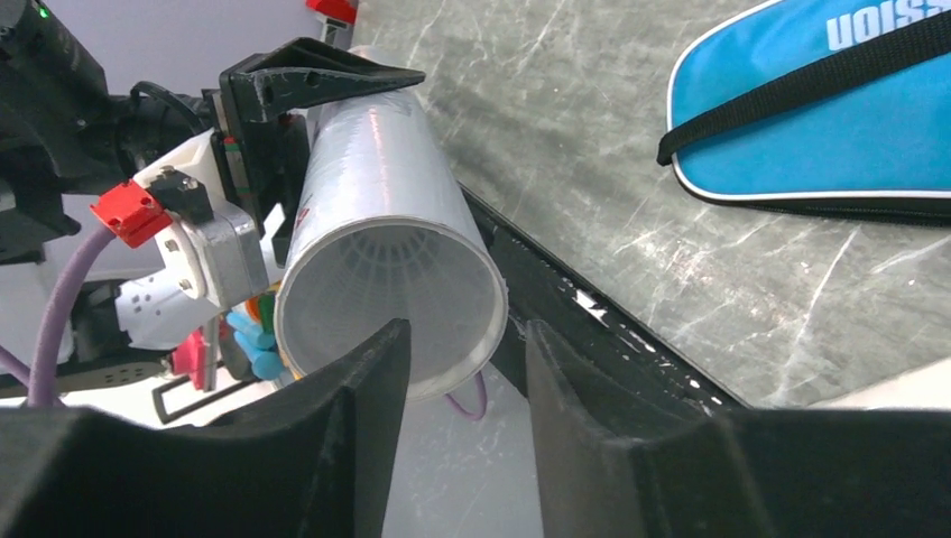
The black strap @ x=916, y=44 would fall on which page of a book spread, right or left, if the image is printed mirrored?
left

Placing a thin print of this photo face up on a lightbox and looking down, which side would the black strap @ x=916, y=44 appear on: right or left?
right

